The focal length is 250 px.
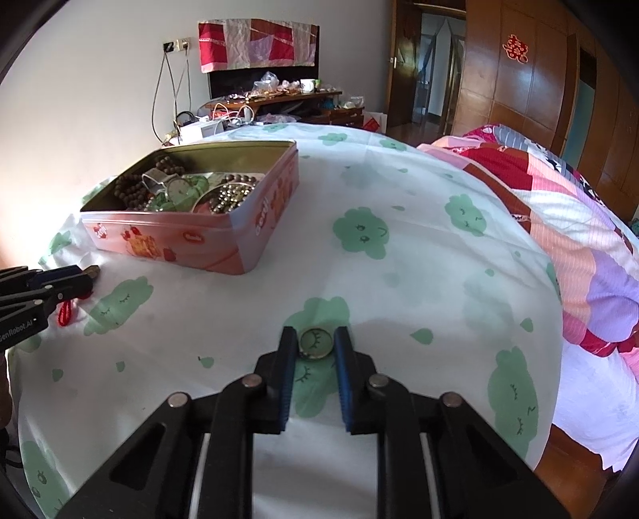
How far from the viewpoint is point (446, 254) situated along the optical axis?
0.562 feet

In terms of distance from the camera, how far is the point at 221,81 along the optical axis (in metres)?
1.048

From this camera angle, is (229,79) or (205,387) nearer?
(205,387)

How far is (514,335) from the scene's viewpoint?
114 millimetres

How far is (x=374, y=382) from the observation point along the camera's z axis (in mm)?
77

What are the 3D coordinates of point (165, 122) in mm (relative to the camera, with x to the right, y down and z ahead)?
(-875, -895, 1071)

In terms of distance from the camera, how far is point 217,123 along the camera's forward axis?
3.066 feet

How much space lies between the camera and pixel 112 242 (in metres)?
0.169

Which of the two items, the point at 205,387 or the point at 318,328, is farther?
the point at 318,328

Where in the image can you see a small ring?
(316,344)

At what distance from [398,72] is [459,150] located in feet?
9.050

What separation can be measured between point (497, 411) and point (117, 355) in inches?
8.90

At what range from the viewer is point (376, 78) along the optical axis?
2.075 meters

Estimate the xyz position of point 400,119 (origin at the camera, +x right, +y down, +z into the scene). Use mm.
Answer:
(1264, -2174, 2844)

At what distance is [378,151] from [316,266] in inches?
9.47

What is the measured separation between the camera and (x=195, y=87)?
3.450 feet

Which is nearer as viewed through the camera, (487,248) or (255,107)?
(487,248)

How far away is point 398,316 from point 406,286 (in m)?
0.025
